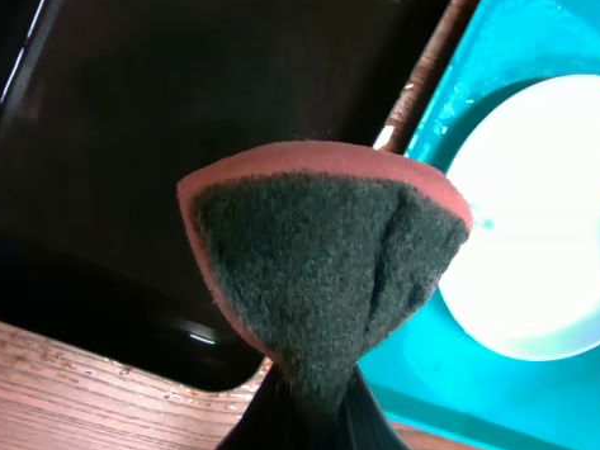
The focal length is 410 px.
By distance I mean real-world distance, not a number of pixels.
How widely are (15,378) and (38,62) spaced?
0.601 feet

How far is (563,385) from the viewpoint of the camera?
308 mm

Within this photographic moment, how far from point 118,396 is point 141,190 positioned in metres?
0.132

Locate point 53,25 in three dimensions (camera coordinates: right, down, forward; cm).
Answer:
(-12.6, -10.2, 21.4)

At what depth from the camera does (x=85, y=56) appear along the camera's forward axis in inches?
8.61

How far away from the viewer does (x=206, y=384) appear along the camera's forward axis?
0.748 feet

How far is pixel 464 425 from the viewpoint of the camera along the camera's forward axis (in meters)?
0.295

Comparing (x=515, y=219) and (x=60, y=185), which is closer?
(x=60, y=185)

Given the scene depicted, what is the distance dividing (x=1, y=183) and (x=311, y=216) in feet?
0.747

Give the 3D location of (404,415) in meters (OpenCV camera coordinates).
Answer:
(0.071, 0.130, 0.276)

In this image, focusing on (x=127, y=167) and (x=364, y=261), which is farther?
(x=127, y=167)

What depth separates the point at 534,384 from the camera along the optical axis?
30.3 centimetres

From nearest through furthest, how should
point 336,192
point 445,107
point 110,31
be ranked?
point 336,192, point 110,31, point 445,107

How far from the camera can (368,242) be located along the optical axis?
0.067 metres

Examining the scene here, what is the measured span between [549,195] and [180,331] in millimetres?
255

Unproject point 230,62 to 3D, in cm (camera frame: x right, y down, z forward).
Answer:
(-3.9, -9.0, 23.0)

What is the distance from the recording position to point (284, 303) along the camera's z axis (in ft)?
0.225

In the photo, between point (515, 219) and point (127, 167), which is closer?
point (127, 167)

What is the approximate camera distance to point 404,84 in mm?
223

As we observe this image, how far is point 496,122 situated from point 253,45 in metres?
0.153

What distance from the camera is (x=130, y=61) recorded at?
0.222m

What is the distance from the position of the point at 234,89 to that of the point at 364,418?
0.206 m

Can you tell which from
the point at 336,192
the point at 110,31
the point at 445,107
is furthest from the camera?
the point at 445,107
